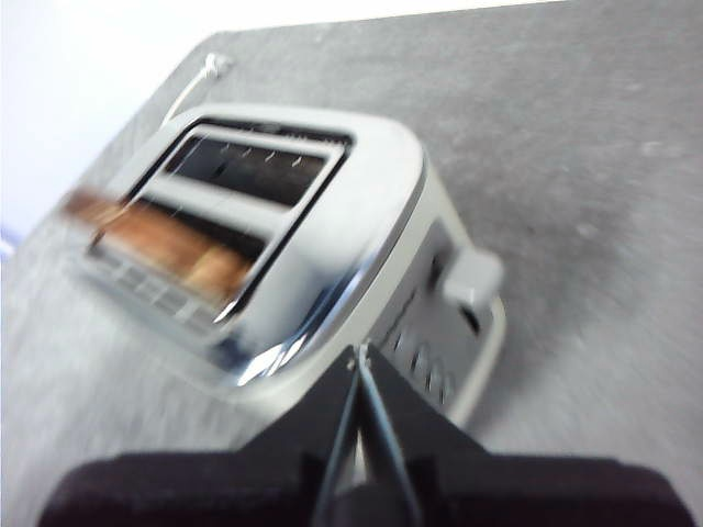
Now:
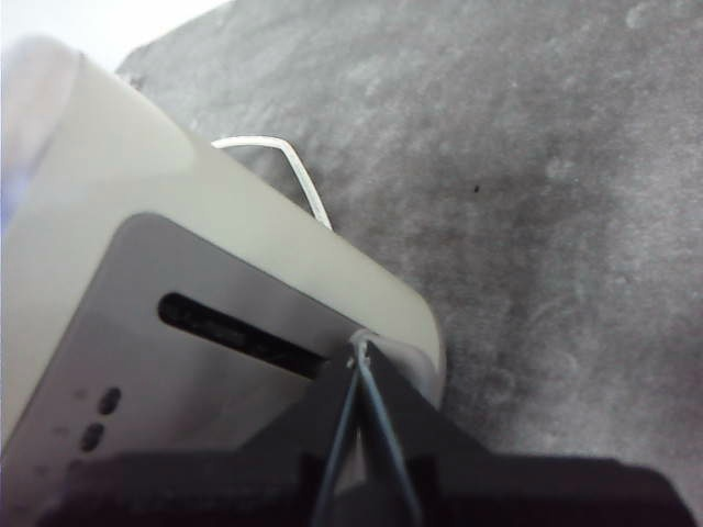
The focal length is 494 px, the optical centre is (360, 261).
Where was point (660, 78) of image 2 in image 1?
[657, 191]
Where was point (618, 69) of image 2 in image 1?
[633, 179]
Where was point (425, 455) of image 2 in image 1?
on the gripper
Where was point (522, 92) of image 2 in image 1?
[570, 175]
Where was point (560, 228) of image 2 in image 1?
[581, 265]
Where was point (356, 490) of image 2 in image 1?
on the gripper
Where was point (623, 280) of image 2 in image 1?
[613, 301]
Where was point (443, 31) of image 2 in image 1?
[519, 115]
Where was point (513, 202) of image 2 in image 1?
[554, 243]
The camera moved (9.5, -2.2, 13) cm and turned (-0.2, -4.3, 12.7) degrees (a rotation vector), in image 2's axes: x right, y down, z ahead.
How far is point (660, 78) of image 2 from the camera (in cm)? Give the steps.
In image 1: (657, 191)
Lens distortion: small
Corrected for the turn = (657, 191) rotated by (0.2, 4.3, -12.7) degrees = (685, 115)
Parallax in y = 115 − 78 = 37 px
Pixels from centre = 115 − 261 = -146 px
Depth = (focal length × move down − pixels from centre × move ahead) ÷ parallax = (494 × (-2.2) − (-146) × 13) ÷ 37 = (-1086.8 − (-1898)) ÷ 37 = 811.2 ÷ 37 = 21.9 cm
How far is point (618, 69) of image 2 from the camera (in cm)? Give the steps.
In image 1: (633, 179)
Lens distortion: small
Corrected for the turn = (633, 179) rotated by (0.2, 4.3, -12.7) degrees = (657, 109)
Parallax in y = 109 − 69 = 40 px
Pixels from centre = 109 − 261 = -152 px
Depth = (focal length × move down − pixels from centre × move ahead) ÷ parallax = (494 × (-2.2) − (-152) × 13) ÷ 40 = (-1086.8 − (-1976)) ÷ 40 = 889.2 ÷ 40 = 22.2 cm
